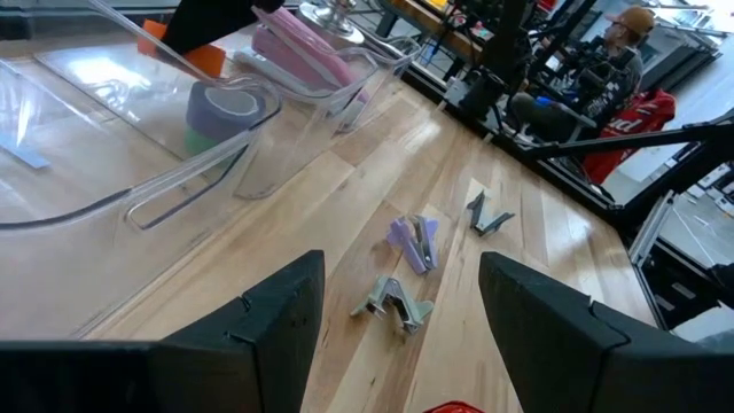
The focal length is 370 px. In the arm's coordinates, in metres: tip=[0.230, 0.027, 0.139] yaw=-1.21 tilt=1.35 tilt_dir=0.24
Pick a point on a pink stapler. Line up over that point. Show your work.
Pink stapler: pixel (305, 57)
Going straight down, the gripper lands: below the picture
Error right in the picture ≈ -0.066 m
Error up in the picture ≈ 0.377 m
Picture right, in the arm's axes = (cos(yaw), sin(yaw)) = (cos(-1.21), sin(-1.21)) = (0.353, -0.936)
Picture up, in the arm's axes = (-sin(yaw), cos(yaw)) = (0.936, 0.353)
Move = error right · picture right + error up · picture up = -0.066 · (0.353, -0.936) + 0.377 · (0.936, 0.353) = (0.330, 0.195) m
Target = tip + move = (0.230, 0.027) + (0.330, 0.195) = (0.560, 0.222) m
Distance to move = √(0.330² + 0.195²) = 0.383 m
Already lined up (within 0.02 m)? 0.383 ≥ 0.02, so no
